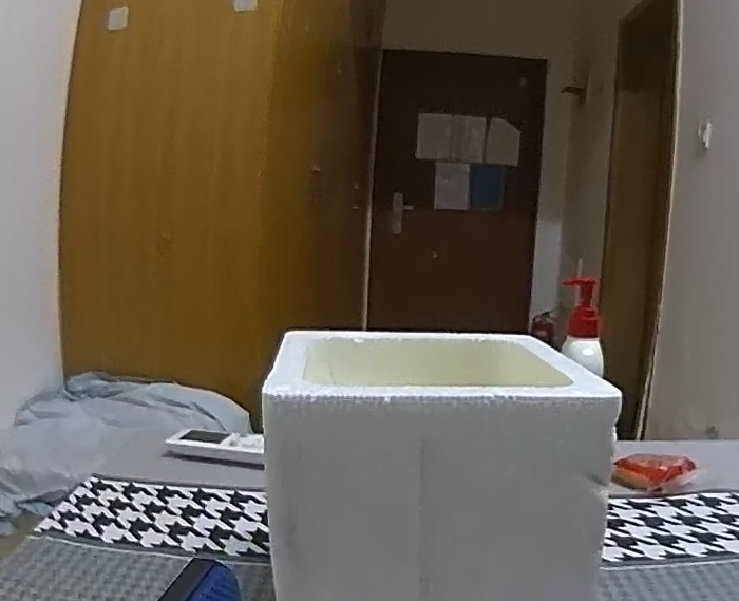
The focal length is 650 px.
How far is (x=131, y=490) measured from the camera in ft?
1.831

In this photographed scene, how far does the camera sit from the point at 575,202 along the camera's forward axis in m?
3.589

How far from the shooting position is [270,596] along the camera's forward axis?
0.399 m

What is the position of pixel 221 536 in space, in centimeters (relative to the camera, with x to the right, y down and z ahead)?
(-12.3, 17.9, 48.0)

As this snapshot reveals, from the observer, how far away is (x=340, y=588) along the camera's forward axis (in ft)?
1.004

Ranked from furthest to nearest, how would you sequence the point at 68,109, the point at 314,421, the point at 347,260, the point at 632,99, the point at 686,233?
1. the point at 347,260
2. the point at 632,99
3. the point at 686,233
4. the point at 68,109
5. the point at 314,421

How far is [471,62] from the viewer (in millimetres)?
3916

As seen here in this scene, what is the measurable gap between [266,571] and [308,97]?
1.759m

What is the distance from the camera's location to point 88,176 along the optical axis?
62.91 inches

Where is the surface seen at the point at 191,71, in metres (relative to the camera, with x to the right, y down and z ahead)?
(-0.468, -0.578, 1.541)

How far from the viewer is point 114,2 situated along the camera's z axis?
153.5 cm

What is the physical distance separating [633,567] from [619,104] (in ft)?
9.231

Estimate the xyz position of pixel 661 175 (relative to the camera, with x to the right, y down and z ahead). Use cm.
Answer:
(112.1, -51.4, 234.1)

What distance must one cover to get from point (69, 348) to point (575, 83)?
3261 millimetres

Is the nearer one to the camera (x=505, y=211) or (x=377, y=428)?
(x=377, y=428)

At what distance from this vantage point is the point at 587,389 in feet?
1.023

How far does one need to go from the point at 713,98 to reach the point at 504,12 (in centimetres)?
242.0

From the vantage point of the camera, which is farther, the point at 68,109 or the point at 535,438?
the point at 68,109

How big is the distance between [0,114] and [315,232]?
1264mm

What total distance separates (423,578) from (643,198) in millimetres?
2856

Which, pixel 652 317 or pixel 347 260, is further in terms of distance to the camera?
pixel 347 260

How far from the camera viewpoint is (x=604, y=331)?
2953 mm

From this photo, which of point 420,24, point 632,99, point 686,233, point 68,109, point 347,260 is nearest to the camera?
point 68,109
